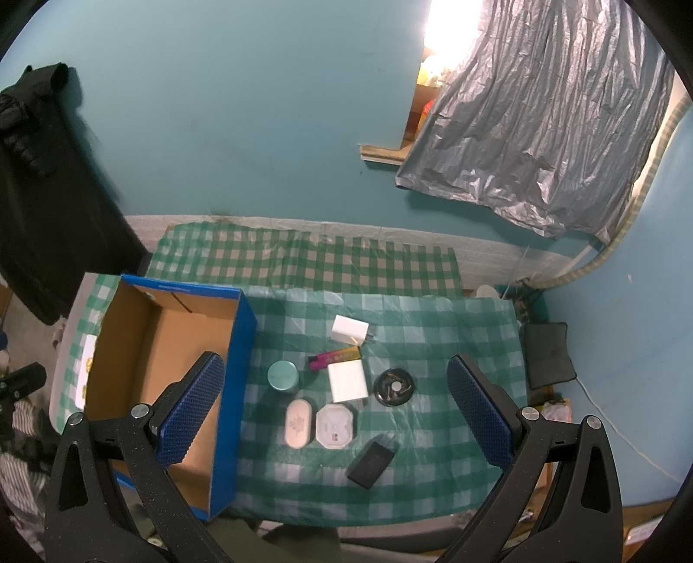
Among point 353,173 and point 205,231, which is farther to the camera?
point 205,231

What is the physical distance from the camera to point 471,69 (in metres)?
0.382

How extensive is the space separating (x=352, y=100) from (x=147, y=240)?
1114 mm

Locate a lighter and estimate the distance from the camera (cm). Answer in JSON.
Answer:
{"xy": [336, 360], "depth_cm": 39.7}

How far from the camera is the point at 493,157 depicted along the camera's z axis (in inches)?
22.30

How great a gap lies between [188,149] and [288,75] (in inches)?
15.22

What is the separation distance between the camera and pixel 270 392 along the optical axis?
37.5cm

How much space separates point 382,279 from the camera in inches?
35.14

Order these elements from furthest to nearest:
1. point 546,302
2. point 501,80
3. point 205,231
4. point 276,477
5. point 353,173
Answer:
point 546,302
point 205,231
point 353,173
point 501,80
point 276,477

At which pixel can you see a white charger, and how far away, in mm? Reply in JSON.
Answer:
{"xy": [349, 328], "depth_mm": 388}

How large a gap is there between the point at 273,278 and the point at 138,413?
0.802 metres

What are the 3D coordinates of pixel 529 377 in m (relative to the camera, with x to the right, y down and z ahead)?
(0.798, 0.403, 0.836)

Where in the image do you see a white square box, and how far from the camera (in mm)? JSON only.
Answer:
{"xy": [347, 381], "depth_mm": 365}

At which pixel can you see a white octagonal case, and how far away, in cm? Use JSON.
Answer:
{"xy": [334, 426], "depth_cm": 33.7}

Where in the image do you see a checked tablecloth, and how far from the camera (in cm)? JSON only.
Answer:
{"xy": [434, 434], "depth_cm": 34.9}

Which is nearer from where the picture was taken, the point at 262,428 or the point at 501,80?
the point at 262,428

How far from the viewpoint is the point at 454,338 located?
1.422ft

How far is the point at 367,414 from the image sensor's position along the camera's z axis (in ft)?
1.205

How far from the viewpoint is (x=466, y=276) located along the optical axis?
113.2cm

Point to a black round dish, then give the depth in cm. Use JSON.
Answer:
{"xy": [392, 386], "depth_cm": 36.3}

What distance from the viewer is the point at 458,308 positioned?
0.461 m

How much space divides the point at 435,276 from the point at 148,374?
87.9cm

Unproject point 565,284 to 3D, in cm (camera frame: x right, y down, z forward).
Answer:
(110.8, 2.0, 93.5)
